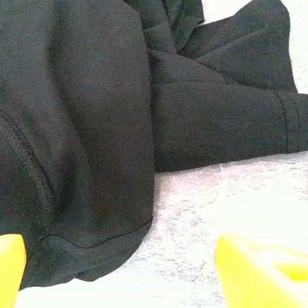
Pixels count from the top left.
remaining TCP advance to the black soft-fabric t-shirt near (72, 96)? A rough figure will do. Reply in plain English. In the gripper's forward direction, the gap from the tips to the black soft-fabric t-shirt near (72, 96) measures 75 mm.
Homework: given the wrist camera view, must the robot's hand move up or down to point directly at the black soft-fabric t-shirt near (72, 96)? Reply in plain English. As shown by the wrist cam, the gripper reaches the black soft-fabric t-shirt near (72, 96) in aim by moving up.
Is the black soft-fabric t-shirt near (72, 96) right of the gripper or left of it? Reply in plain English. Measured against the claw, the black soft-fabric t-shirt near (72, 96) lies left.
